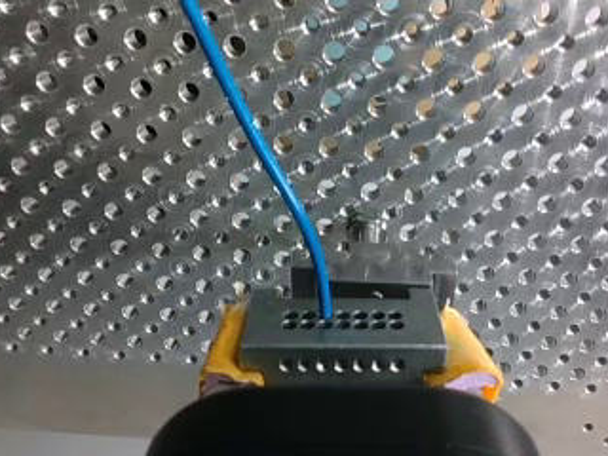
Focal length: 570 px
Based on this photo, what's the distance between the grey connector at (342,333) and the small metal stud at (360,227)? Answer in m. 0.145 m.
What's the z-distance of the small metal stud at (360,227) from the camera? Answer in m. 0.265 m.
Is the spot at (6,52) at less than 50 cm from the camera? Yep.
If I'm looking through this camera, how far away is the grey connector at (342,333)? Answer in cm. 12.3 cm.
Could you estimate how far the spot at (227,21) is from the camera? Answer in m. 0.233 m.
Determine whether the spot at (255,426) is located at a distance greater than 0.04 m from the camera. Yep.
